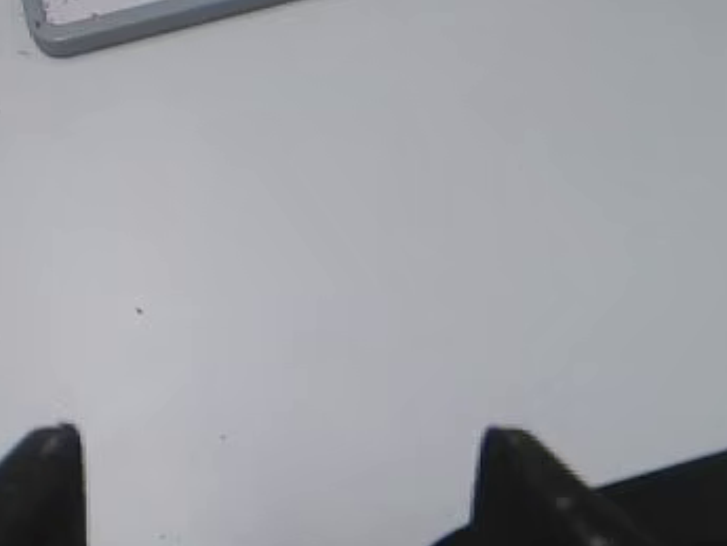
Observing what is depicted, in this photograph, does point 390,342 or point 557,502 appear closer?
point 557,502

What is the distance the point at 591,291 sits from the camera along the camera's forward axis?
1.204 ft

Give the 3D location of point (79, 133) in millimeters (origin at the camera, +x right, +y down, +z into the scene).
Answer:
(-107, -52, 379)

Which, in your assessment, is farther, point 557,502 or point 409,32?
point 409,32

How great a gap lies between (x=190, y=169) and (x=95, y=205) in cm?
3.7

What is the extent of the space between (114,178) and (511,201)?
0.144m

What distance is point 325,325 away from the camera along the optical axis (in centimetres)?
36.0

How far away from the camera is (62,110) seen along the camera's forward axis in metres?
0.382

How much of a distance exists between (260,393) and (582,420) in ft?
0.350

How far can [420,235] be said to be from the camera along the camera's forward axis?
37.1 centimetres

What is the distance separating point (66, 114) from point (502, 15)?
170 millimetres

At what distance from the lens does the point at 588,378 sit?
35.8 centimetres

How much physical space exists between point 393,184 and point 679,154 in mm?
102

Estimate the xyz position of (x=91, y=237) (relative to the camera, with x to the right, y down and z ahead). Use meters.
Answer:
(-0.098, -0.013, 0.367)

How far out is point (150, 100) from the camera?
15.12 inches

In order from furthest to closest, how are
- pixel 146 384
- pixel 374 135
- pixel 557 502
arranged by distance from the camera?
1. pixel 374 135
2. pixel 146 384
3. pixel 557 502

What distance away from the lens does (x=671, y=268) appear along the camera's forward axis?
0.370 meters

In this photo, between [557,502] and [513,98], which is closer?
[557,502]

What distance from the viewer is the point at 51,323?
35.7cm

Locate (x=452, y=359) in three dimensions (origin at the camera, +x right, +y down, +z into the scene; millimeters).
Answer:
(30, 29, 358)

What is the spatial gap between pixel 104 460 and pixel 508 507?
26.0 cm

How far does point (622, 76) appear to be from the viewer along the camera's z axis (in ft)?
1.288

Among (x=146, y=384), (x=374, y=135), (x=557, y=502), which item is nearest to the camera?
(x=557, y=502)
